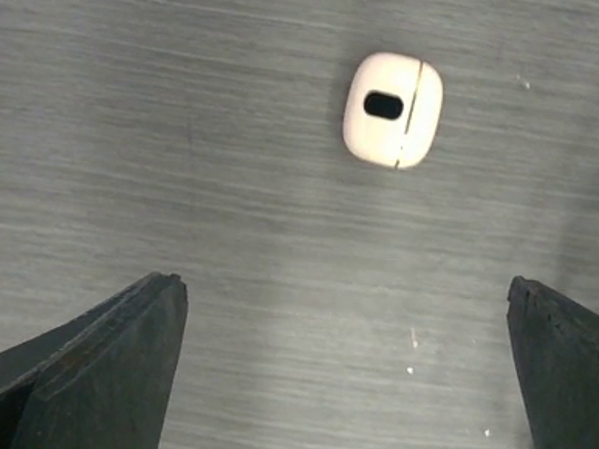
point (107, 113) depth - 31.0 cm
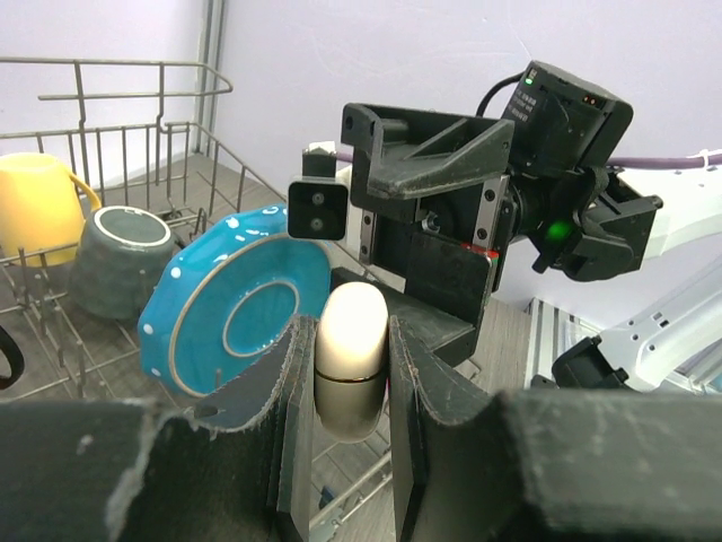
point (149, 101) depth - 73.9 cm
